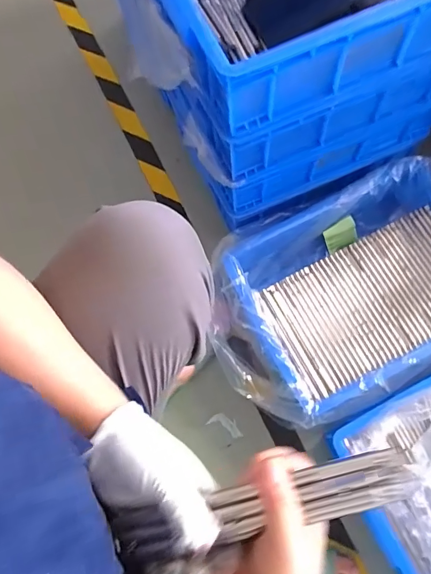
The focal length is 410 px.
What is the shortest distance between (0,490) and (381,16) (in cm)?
53.8

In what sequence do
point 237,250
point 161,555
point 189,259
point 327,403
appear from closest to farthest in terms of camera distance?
point 161,555
point 189,259
point 327,403
point 237,250

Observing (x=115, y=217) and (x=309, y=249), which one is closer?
(x=115, y=217)

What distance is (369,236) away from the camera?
2.415 ft

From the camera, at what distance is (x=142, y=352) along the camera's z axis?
0.391 meters

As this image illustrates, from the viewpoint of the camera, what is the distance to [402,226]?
28.59 inches

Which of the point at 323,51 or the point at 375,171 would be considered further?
the point at 375,171

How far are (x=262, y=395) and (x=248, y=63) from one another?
476 mm

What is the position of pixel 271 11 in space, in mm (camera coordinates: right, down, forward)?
(70, -331, 516)

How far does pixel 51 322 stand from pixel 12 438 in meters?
0.125

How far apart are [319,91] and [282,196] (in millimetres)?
236

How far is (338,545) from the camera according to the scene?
64.3cm

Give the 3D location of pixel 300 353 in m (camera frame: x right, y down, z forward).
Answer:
(0.146, 0.115, 0.690)

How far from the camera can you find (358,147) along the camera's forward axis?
2.289 ft

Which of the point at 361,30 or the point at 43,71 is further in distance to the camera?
the point at 43,71

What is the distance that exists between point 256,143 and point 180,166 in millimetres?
535

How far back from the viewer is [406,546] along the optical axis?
0.591 meters

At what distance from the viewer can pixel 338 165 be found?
72.8cm

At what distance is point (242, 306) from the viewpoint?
2.226ft

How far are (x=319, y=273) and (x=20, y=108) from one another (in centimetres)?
84.9

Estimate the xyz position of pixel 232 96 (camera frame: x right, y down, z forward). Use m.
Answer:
(0.022, -0.210, 0.472)

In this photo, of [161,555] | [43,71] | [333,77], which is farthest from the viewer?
[43,71]

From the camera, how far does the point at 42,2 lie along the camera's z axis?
108.7cm
